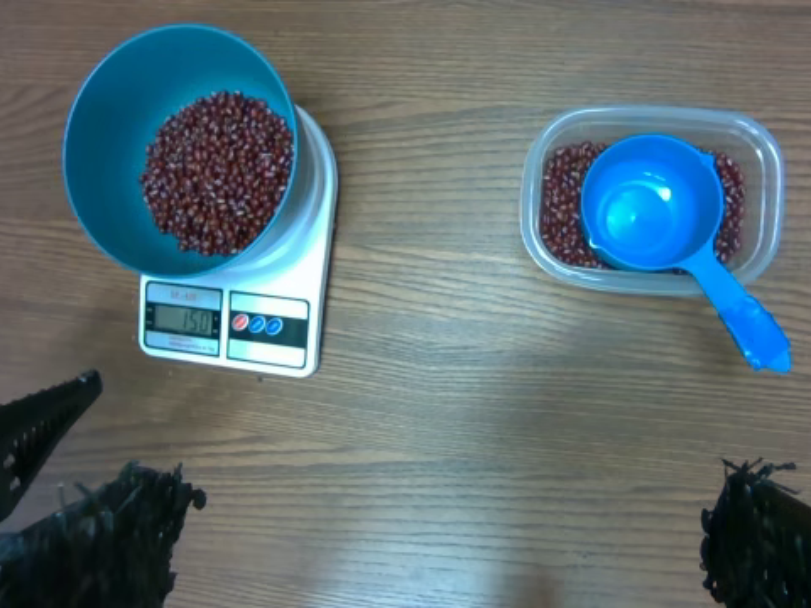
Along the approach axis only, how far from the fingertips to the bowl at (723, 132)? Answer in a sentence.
The along-axis distance from the fingertips to the bowl at (723, 132) works out to 29.7 cm.
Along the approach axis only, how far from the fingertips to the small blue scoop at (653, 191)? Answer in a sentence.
The along-axis distance from the fingertips to the small blue scoop at (653, 191) works out to 31.6 cm.
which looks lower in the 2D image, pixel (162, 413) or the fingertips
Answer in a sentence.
The fingertips are lower in the 2D image.
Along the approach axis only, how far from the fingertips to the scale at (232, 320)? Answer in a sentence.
The along-axis distance from the fingertips to the scale at (232, 320) works out to 31.7 cm.
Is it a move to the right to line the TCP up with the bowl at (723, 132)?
yep
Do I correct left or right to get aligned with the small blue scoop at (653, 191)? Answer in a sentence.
For alignment with the small blue scoop at (653, 191), the direction of travel is right.
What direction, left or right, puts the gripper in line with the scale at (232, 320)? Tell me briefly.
The scale at (232, 320) is positioned to the gripper's left.
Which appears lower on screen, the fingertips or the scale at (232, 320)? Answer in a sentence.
In the photo, the fingertips appear lower than the scale at (232, 320).
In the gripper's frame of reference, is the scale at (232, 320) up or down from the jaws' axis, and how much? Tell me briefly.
The gripper should go 12.4 cm down.
